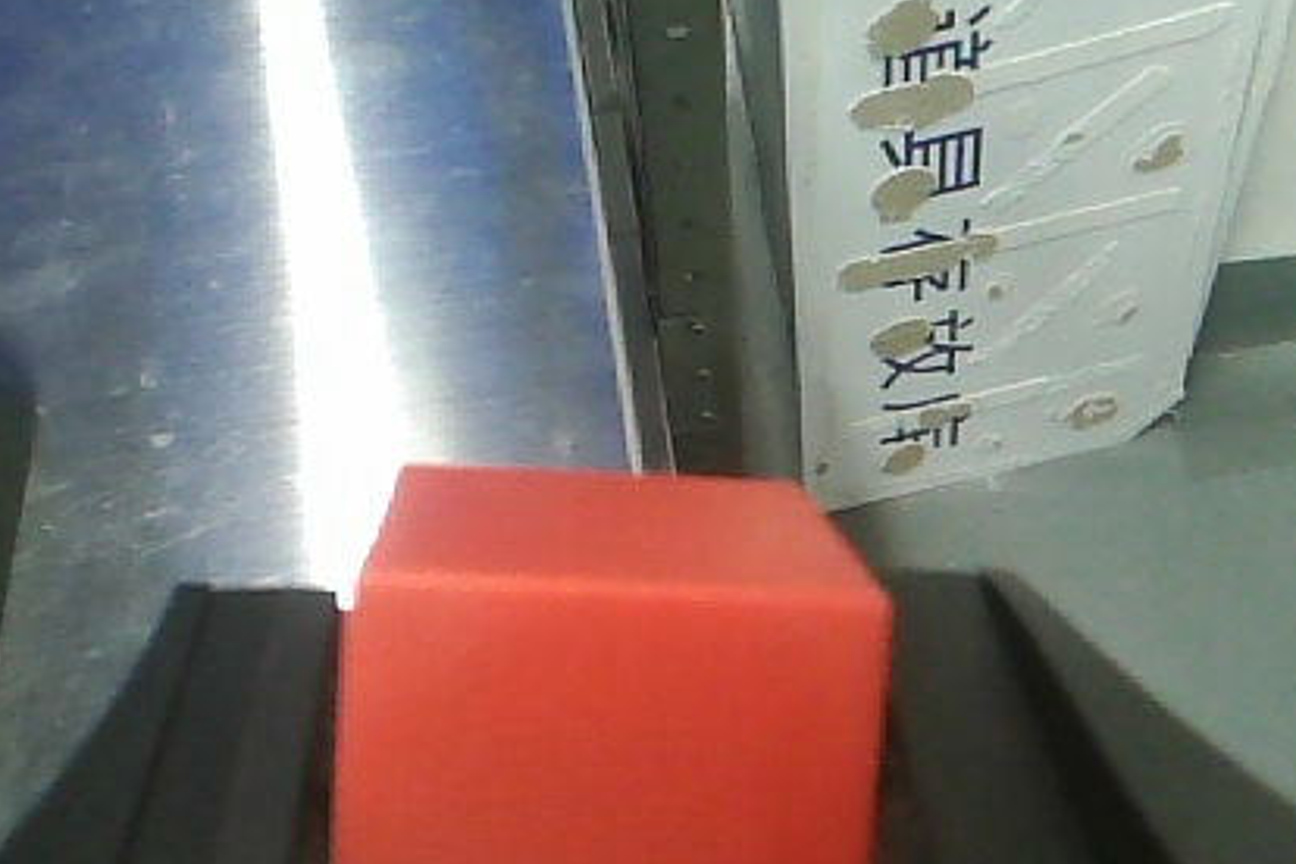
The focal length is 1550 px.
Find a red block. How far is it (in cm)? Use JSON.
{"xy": [615, 677], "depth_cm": 9.0}
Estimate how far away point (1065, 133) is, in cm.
95.7
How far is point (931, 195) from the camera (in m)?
0.971
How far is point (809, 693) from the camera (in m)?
0.091
